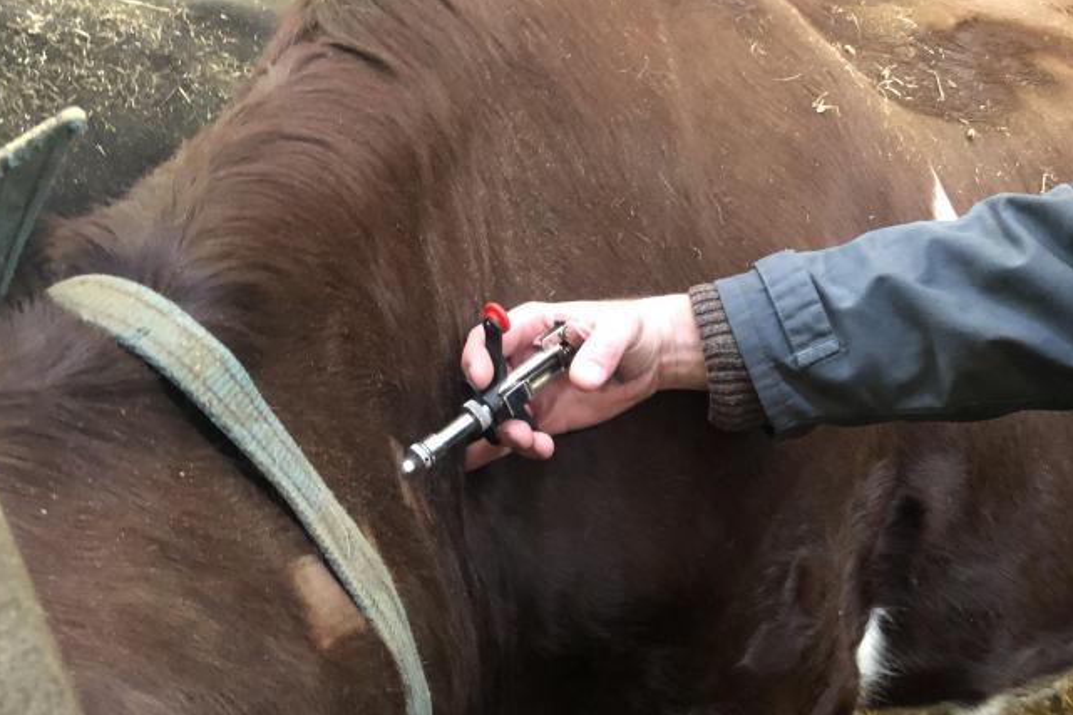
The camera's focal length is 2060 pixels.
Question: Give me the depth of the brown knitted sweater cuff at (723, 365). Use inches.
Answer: approximately 48.7 inches

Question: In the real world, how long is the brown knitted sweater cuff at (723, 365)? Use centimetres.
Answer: approximately 9.0 centimetres

